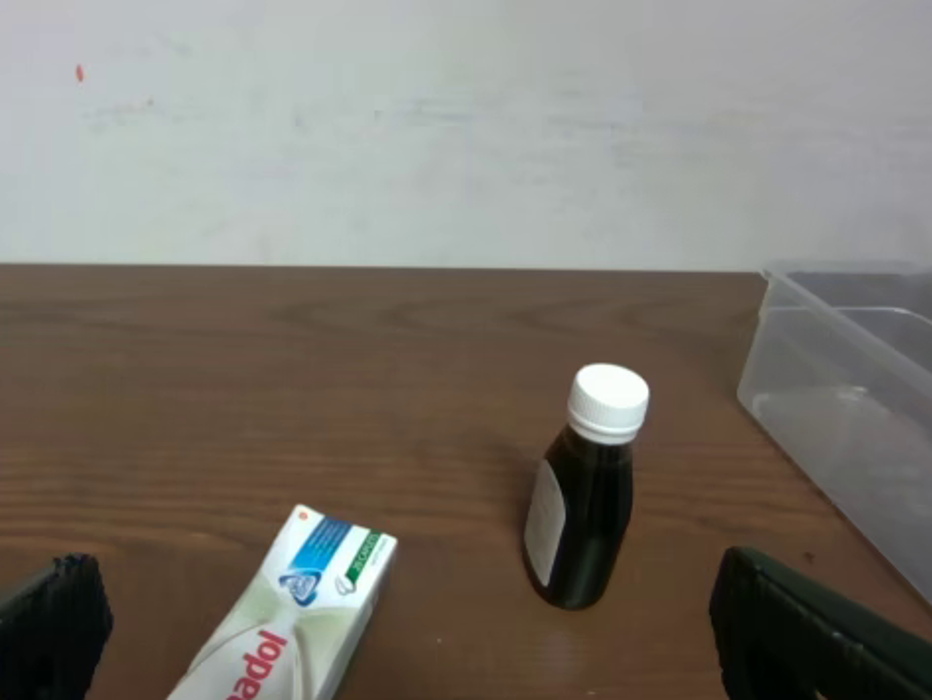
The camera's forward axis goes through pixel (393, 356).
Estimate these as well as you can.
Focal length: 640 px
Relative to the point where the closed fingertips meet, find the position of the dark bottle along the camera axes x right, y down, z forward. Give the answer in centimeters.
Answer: (7.8, 2.7, 17.1)
